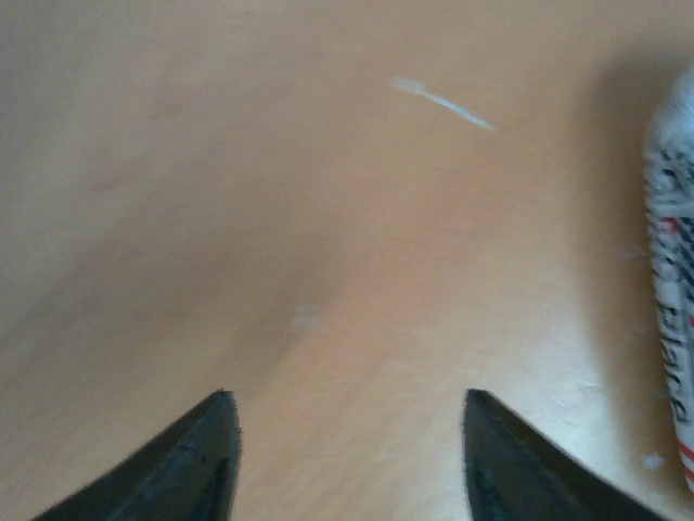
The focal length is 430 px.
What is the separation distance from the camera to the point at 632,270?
0.151m

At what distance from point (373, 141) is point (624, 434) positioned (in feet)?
0.455

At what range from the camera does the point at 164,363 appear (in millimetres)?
153

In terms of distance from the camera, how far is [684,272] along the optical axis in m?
0.132

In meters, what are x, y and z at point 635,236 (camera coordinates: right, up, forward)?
(0.105, 0.009, 0.150)

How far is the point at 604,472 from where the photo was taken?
0.152 m

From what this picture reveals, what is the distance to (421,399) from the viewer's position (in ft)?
0.499

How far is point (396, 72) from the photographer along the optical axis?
5.92 inches

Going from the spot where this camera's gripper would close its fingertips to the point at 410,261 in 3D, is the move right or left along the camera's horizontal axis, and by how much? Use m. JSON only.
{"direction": "right", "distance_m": 0.022}

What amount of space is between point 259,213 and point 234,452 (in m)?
0.084

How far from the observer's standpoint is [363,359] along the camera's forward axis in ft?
0.499

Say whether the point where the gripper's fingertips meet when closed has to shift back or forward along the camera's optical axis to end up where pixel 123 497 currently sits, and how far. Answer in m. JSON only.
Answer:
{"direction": "back", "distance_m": 0.042}

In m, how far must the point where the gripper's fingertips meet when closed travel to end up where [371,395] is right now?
0.059

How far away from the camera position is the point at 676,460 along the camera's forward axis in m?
0.151

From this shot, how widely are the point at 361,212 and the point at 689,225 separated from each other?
0.335ft

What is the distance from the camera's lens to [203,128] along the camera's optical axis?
151 mm

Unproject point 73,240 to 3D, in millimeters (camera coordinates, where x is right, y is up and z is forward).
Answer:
(-98, 8, 152)

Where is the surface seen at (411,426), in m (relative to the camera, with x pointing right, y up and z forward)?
(0.025, -0.059, 0.152)

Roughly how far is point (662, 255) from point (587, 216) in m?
0.026

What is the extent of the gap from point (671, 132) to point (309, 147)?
11.4cm

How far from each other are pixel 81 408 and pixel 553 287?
0.579 feet

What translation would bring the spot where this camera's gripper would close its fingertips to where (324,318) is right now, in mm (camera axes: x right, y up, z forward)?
(-8, 15, 57)
